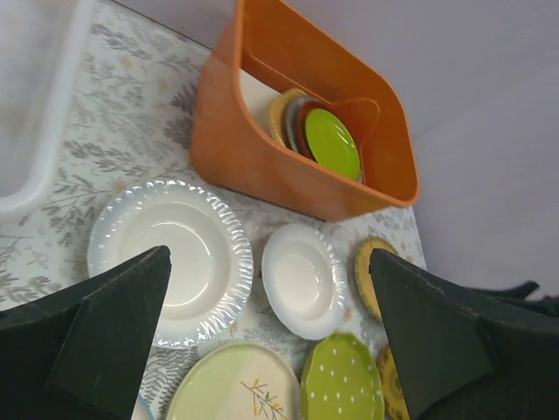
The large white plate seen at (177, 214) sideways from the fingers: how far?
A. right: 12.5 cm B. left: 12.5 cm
B
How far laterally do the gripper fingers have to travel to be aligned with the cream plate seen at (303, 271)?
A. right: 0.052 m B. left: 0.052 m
A
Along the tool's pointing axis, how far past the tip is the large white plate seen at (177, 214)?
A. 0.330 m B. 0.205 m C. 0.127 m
B
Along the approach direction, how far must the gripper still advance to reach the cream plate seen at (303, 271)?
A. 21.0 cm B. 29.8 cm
A
